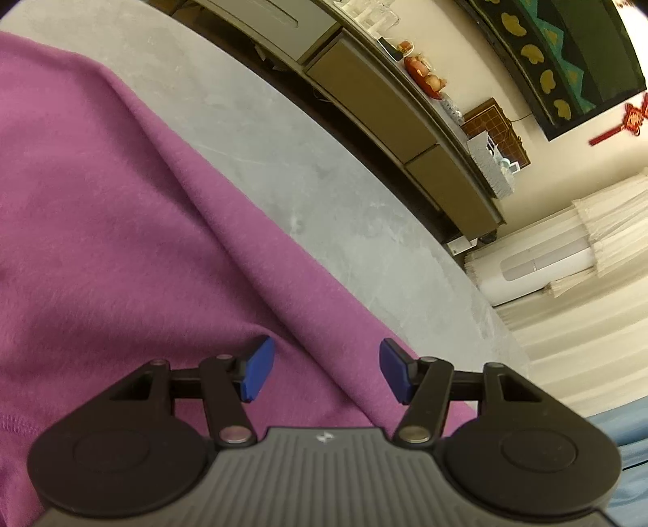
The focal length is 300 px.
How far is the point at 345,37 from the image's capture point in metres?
0.866

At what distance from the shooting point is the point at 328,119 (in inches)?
49.77

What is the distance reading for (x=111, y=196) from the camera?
124 millimetres

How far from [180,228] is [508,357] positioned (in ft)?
1.868

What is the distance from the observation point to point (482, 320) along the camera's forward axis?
1.411 feet

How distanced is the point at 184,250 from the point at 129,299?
4.1 cm

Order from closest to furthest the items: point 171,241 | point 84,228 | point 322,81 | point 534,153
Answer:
point 84,228
point 171,241
point 322,81
point 534,153

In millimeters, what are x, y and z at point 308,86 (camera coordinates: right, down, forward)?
(-86, -888, 1216)

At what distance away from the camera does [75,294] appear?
0.098m

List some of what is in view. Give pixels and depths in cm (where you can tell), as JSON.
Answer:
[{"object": "purple fleece garment", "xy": [121, 243], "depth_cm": 12.3}, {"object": "grey marble table", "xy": [304, 182], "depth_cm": 23.7}, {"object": "dark wall hanging", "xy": [567, 53]}, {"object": "long sideboard", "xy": [385, 106], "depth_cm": 105.8}]

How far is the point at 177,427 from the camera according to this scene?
0.192 ft

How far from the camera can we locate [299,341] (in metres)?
0.171

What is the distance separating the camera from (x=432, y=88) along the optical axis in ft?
3.480

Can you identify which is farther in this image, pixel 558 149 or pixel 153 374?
pixel 558 149

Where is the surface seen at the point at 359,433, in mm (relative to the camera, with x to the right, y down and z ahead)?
(7, 35, 61)

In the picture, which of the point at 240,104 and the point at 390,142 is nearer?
the point at 240,104

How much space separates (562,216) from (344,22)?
1.569 metres

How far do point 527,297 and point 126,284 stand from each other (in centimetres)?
219.3
